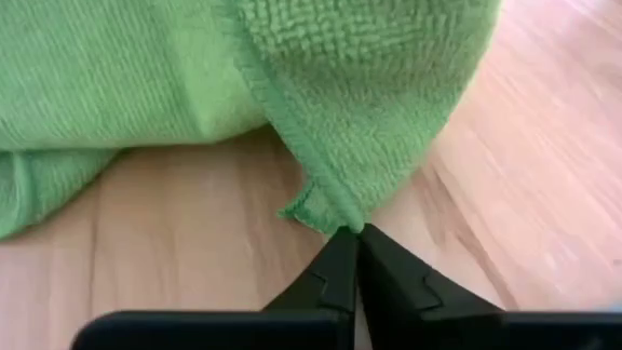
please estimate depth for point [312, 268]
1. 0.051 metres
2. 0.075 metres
2. 0.075 metres

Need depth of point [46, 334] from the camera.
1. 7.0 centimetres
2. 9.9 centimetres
2. 9.9 centimetres

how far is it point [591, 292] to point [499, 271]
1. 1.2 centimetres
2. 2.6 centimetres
2. 2.6 centimetres

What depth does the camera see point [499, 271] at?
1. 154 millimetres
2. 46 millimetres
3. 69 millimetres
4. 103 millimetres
4. 103 millimetres

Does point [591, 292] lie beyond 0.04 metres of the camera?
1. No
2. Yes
2. Yes

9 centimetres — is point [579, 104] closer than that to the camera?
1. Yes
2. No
2. No

